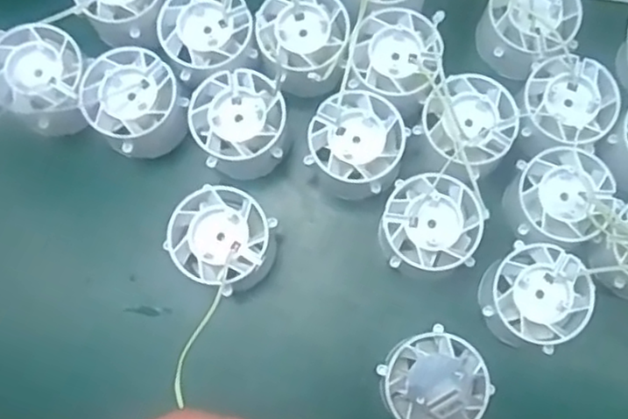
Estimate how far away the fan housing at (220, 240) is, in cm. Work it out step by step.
Endpoints: (164, 240), (276, 240)
Physical size ≈ 5.8 cm
Size in the image = 276 − 164 = 112 px
Focal length ≈ 690 px
Distance from the camera = focal length × physical size / size in the image = 690 × 5.8 / 112 = 35.7 cm
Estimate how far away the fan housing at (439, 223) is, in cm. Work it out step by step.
Endpoints: (379, 222), (485, 222)
Physical size ≈ 5.6 cm
Size in the image = 485 − 379 = 106 px
Distance from the camera = focal length × physical size / size in the image = 690 × 5.6 / 106 = 36.5 cm
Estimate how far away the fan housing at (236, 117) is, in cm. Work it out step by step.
Endpoints: (239, 68), (238, 180)
Physical size ≈ 6.1 cm
Size in the image = √((239 − 238)² + (180 − 68)²) = 112 px
Distance from the camera = focal length × physical size / size in the image = 690 × 6.1 / 112 = 37.6 cm
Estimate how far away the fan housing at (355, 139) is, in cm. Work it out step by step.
Endpoints: (355, 90), (355, 201)
Physical size ≈ 6.0 cm
Size in the image = 201 − 90 = 111 px
Distance from the camera = focal length × physical size / size in the image = 690 × 6.0 / 111 = 37.3 cm
